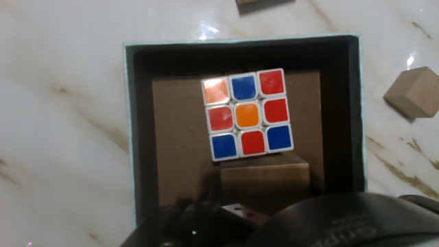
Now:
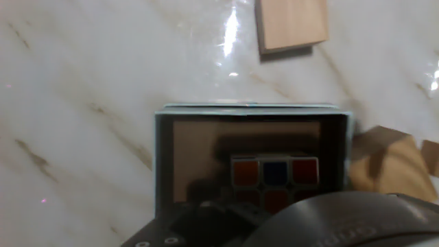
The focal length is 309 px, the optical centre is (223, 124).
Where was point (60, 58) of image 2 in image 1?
[11, 35]
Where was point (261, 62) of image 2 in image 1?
[241, 14]
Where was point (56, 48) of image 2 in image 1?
[6, 24]
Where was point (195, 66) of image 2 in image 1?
[167, 28]
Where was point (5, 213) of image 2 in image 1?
out of view
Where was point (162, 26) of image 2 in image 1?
out of view
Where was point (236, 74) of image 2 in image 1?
[216, 30]
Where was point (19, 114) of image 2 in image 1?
out of view
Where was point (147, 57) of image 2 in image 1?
[112, 23]
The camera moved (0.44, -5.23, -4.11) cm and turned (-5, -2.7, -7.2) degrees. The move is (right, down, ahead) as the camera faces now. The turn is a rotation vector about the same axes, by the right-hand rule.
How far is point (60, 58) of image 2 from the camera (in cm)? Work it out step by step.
Same point in image 1: (11, 35)
Lens distortion: small
With the camera's turn undone = (11, 35) rotated by (5, 2.7, 7.2) degrees = (40, -17)
Shift in y = -17 − 58 = -75 px
Pixels from centre = -17 − 124 = -141 px
Depth = (focal length × move down − pixels from centre × move ahead) ÷ shift = (309 × (-5.23) − (-141) × (-4.11)) ÷ (-75) = (-1616.07 − 579.51) ÷ (-75) = -2195.58 ÷ (-75) = 29.3 cm
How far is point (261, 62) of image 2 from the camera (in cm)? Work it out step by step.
Same point in image 1: (241, 14)
Lens distortion: small
With the camera's turn undone = (241, 14) rotated by (5, 2.7, 7.2) degrees = (273, -14)
Shift in y = -14 − 62 = -76 px
Pixels from centre = -14 − 124 = -138 px
Depth = (focal length × move down − pixels from centre × move ahead) ÷ shift = (309 × (-5.23) − (-138) × (-4.11)) ÷ (-76) = (-1616.07 − 567.18) ÷ (-76) = -2183.25 ÷ (-76) = 28.7 cm
